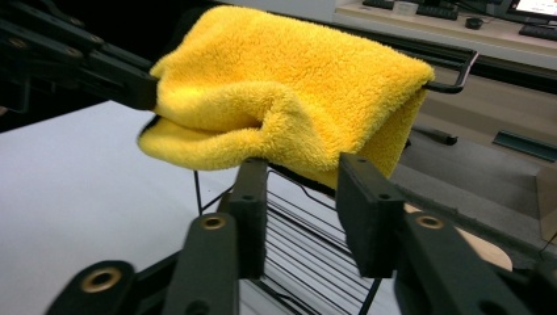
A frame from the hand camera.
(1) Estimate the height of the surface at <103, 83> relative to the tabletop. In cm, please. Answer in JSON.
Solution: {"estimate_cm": 24.0}
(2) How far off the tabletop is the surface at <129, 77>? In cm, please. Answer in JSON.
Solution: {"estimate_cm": 24.5}
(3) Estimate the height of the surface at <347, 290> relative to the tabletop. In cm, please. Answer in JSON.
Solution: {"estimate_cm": 0.0}
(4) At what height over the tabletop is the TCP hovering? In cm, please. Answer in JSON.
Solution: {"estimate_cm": 23.8}
